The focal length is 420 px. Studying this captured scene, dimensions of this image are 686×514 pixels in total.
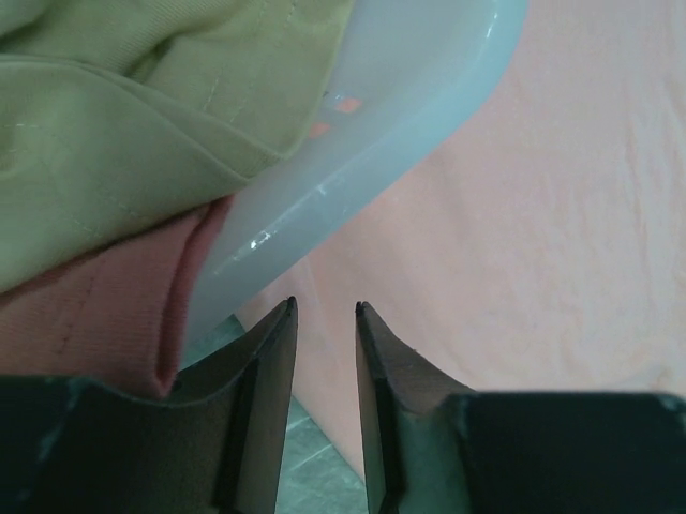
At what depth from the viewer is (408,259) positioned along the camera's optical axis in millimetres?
245

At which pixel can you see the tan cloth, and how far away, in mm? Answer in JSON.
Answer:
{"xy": [129, 96], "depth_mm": 81}

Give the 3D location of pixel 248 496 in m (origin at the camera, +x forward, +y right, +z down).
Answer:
(0.080, -0.018, 0.046)

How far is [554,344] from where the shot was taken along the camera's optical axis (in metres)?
0.364

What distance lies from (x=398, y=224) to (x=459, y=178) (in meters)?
0.050

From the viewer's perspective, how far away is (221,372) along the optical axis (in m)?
0.083

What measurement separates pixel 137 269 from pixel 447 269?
0.214 metres

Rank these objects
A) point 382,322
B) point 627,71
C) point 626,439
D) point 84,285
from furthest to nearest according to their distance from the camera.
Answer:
point 627,71
point 382,322
point 84,285
point 626,439

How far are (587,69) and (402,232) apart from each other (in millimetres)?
181

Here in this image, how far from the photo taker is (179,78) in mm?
90

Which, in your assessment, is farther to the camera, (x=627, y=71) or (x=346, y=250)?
(x=627, y=71)

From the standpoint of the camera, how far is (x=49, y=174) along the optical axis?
0.088 metres

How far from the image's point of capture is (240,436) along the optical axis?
0.071 m

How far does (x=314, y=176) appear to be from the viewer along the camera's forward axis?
0.305 ft

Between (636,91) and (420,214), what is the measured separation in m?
0.224

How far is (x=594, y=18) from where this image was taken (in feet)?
0.885

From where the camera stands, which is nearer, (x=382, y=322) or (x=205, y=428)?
(x=205, y=428)

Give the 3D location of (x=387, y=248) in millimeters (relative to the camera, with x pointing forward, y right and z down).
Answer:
(234, 26, -6)
